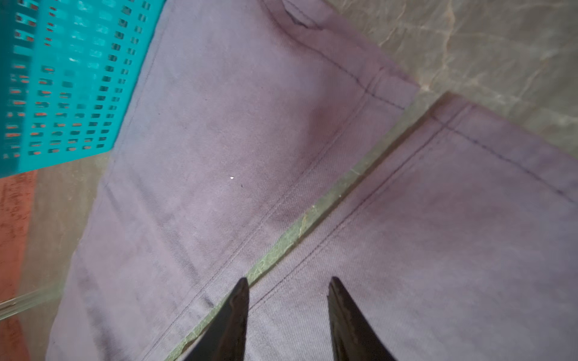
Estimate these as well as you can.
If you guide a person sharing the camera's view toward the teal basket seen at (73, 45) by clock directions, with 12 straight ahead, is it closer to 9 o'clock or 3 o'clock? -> 9 o'clock
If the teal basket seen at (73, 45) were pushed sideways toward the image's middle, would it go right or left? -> Right
